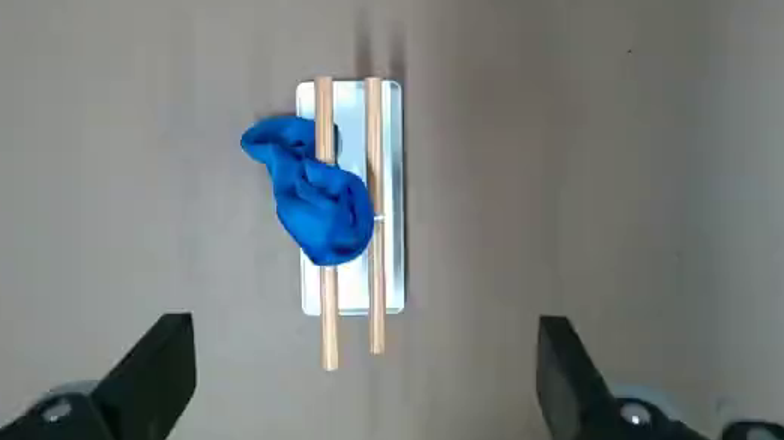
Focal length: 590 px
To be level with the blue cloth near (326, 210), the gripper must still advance 289 millimeters.
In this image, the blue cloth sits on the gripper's left.
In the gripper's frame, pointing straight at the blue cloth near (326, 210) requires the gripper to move down.
